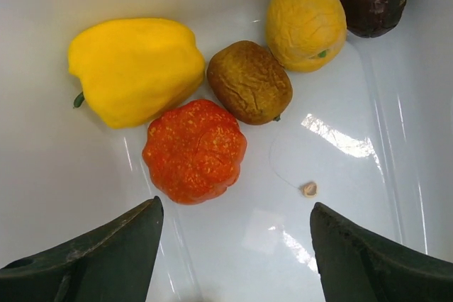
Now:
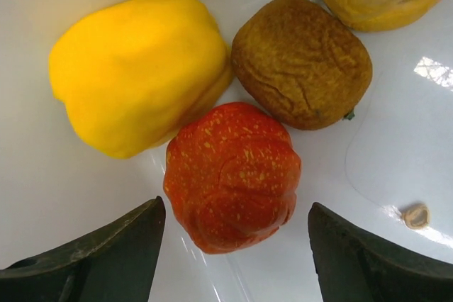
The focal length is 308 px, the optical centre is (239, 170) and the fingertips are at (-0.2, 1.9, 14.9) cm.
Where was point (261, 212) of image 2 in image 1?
[224, 169]
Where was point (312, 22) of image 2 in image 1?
[264, 58]
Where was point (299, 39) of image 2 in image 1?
[255, 66]
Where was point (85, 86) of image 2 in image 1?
[104, 67]
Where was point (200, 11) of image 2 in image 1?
[192, 37]
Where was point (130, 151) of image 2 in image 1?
[125, 122]
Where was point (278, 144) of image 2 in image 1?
[236, 128]
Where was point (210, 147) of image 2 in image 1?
[192, 123]
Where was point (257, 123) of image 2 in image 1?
[223, 113]
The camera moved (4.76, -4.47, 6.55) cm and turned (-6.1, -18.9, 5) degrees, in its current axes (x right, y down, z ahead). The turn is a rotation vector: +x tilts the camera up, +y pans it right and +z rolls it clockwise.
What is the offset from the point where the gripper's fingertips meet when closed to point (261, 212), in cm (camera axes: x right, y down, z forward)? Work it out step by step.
Same point in image 1: (224, 169)
Lens distortion: small
Without the rotation = (224, 169) rotated by (6.1, 18.9, -5) degrees = (327, 132)
Disparity in y = 132 - 212 = -80 px
Pixels from centre = 132 - 170 = -38 px
Depth = (focal length × move down - pixels from centre × move ahead) / disparity = (308 × (-4.47) - (-38) × 6.55) / (-80) = (-1376.76 - (-248.9)) / (-80) = -1127.86 / (-80) = 14.1 cm
Right of the camera = (x - centre x) × depth / focal length = (261 - 239) × 14.1 / 308 = 1.0 cm
Down from the camera = (y - centre y) × depth / focal length = (212 - 170) × 14.1 / 308 = 1.9 cm
From the fingertips = (right, down, depth) - fingertips = (1.0, 1.9, 14.1) - (-0.2, 1.9, 14.9) = (1.2, 0.0, -0.8) cm
If I closed now, would that point be between the fingertips? yes
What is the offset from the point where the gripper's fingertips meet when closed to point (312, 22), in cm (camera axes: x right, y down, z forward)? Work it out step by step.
Same point in image 1: (264, 58)
Lens distortion: small
Without the rotation = (264, 58) rotated by (6.1, 18.9, -5) degrees = (364, 1)
Disparity in x = 364 - 312 = 52 px
Pixels from centre = 364 - 239 = 125 px
Depth = (focal length × move right - pixels from centre × move ahead) / disparity = (308 × 4.76 - 125 × 6.55) / 52 = (1466.08 - 818.75) / 52 = 647.33 / 52 = 12.4 cm
Right of the camera = (x - centre x) × depth / focal length = (312 - 239) × 12.4 / 308 = 2.9 cm
Down from the camera = (y - centre y) × depth / focal length = (22 - 170) × 12.4 / 308 = -6.0 cm
From the fingertips = (right, down, depth) - fingertips = (2.9, -6.0, 12.4) - (-0.2, 1.9, 14.9) = (3.1, -7.9, -2.5) cm
If I closed now, would that point be between the fingertips? no
